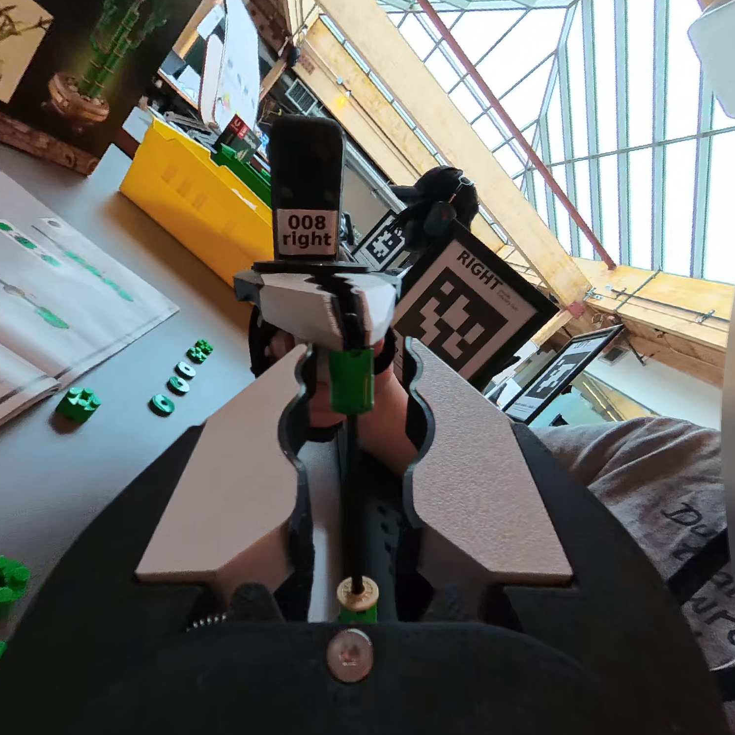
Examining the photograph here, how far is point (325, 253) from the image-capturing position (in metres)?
0.273

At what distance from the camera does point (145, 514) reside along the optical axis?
7.2 cm

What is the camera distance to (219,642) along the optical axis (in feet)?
0.164

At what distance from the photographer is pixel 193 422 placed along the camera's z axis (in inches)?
10.72

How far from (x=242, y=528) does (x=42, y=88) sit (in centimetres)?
49.8

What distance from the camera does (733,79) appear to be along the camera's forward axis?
1885mm

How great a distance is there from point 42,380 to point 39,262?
142mm

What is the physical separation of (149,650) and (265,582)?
0.81 inches

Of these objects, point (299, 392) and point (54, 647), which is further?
point (299, 392)

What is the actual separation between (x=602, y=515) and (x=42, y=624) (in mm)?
92

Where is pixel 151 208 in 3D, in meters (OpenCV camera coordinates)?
(-0.281, -0.206, 0.523)

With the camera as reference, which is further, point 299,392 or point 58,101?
point 58,101

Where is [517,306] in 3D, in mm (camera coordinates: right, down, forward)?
(268, -105, 705)

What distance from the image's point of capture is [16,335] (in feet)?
0.683

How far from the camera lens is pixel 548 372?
3.473 feet

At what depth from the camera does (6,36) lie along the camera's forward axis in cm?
32.6

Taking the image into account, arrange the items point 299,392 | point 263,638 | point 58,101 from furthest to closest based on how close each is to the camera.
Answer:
point 58,101, point 299,392, point 263,638

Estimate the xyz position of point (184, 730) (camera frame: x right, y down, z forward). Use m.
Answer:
(-0.020, 0.041, 0.043)

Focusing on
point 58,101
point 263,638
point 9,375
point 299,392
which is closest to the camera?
point 263,638

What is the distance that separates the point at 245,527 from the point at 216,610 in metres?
0.013

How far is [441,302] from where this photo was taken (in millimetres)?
748
